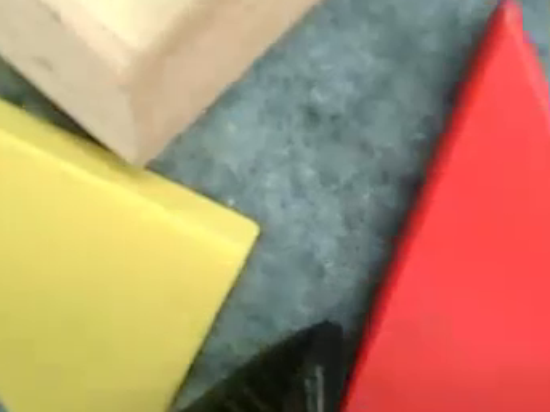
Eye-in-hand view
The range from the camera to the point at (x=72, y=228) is 10.6 centimeters.
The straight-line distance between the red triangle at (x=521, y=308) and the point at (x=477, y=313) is 0.6 centimeters.
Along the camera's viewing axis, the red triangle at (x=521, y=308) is 9.9 centimeters out.
